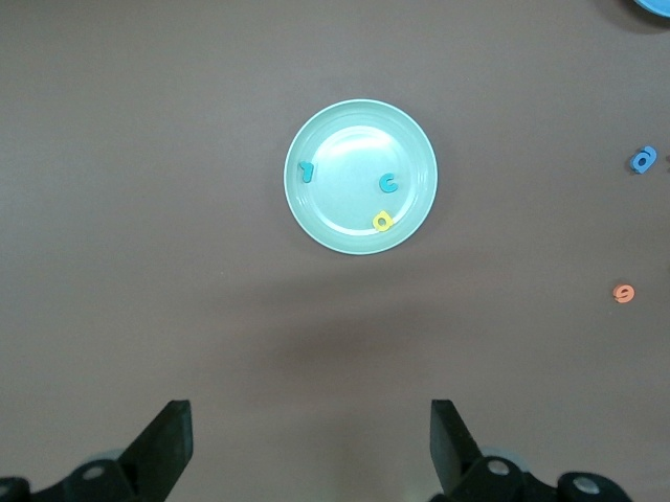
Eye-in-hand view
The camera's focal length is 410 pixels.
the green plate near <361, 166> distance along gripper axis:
38.9 centimeters
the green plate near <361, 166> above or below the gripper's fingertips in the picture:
above
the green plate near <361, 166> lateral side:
right
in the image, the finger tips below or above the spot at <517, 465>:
above
